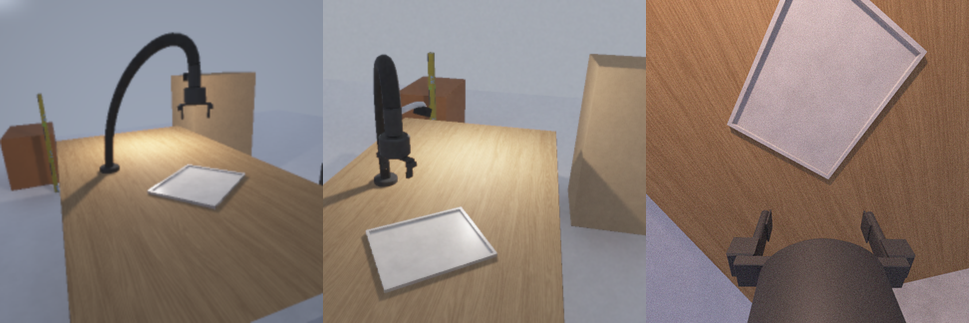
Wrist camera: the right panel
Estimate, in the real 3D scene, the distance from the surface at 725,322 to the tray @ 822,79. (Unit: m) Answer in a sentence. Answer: It's about 2.847 m.
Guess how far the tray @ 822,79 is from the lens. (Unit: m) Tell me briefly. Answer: About 0.343 m from the camera.
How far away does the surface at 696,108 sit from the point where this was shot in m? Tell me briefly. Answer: Somewhere near 0.366 m.
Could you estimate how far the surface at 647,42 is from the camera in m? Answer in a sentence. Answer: The depth is 0.316 m.
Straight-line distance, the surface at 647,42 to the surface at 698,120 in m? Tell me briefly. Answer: Somewhere around 0.150 m.
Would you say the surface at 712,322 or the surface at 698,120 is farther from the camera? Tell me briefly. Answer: the surface at 712,322
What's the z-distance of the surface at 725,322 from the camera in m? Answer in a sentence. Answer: It's about 2.061 m away.
